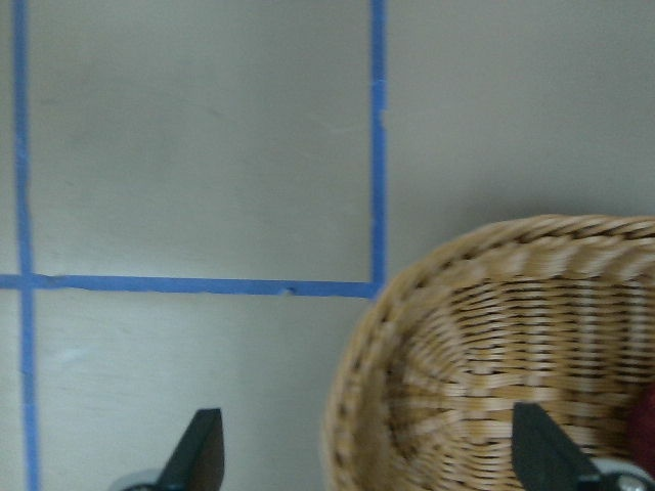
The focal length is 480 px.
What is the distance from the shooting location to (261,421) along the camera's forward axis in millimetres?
321

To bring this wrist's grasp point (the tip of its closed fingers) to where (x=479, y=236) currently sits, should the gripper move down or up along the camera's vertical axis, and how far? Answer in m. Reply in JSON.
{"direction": "up", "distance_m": 0.062}

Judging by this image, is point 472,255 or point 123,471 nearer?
point 472,255

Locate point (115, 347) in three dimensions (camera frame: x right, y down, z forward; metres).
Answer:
(-0.145, 0.069, 0.321)

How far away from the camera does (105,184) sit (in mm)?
316

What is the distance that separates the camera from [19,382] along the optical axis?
325 millimetres

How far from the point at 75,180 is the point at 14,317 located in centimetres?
10.3

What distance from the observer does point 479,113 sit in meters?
0.307

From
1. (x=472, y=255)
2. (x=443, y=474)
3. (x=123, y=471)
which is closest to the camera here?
(x=472, y=255)

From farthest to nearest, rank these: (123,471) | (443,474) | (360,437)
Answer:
(123,471), (443,474), (360,437)

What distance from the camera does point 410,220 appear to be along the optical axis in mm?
312

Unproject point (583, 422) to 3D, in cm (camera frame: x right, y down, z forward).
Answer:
(16.1, 11.2, 30.0)

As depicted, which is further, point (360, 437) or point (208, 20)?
point (208, 20)

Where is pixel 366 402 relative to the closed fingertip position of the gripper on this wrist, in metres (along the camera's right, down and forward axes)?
(0.009, 0.029, 0.104)

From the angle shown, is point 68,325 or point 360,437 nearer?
point 360,437

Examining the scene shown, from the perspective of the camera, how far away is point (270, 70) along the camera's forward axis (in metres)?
0.310

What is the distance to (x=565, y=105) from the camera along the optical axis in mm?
306

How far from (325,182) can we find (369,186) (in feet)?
0.095

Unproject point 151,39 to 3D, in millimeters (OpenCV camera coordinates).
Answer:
(-116, -135, 311)

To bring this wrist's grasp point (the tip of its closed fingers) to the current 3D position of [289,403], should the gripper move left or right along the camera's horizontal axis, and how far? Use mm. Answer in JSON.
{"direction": "left", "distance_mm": 39}

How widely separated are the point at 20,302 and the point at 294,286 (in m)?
0.187

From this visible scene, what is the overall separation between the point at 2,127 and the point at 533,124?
0.351 m

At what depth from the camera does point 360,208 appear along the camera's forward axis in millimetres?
312

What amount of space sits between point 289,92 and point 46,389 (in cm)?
26.0

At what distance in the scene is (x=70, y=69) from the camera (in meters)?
0.313

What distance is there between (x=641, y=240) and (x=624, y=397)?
0.391ft

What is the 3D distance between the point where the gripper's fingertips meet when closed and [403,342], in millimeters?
142
